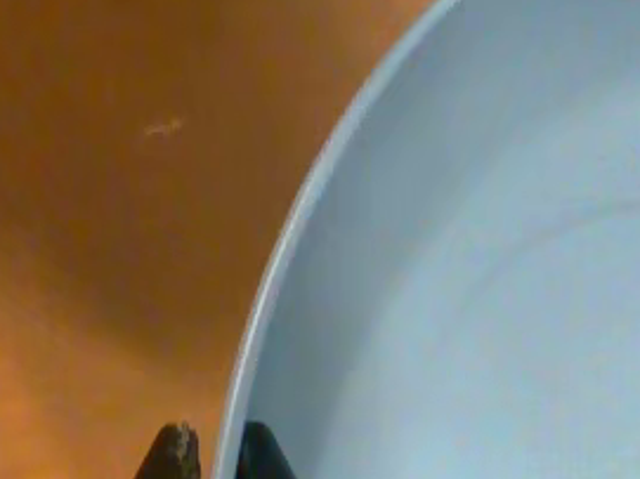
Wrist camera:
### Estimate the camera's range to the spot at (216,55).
about 0.383 meters

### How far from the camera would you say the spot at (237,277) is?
about 0.326 meters

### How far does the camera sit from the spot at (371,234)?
about 0.109 meters

